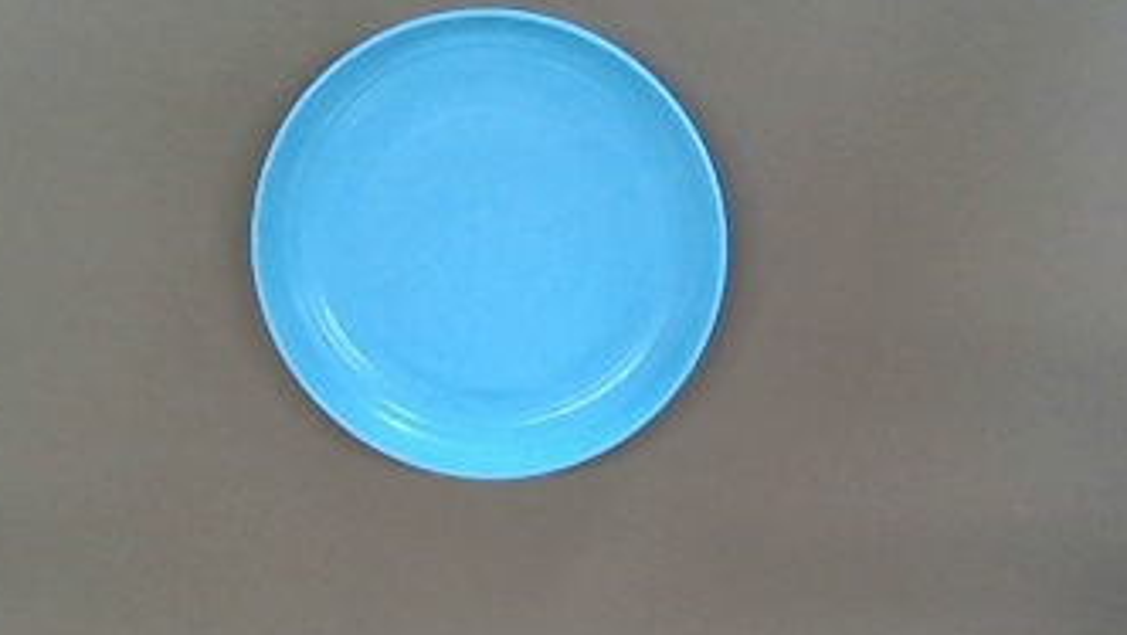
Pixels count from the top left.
Teleop here, how wide is the blue plate so I can set the jaws, in mm?
201 millimeters
please estimate depth for the blue plate
(in mm)
566 millimeters
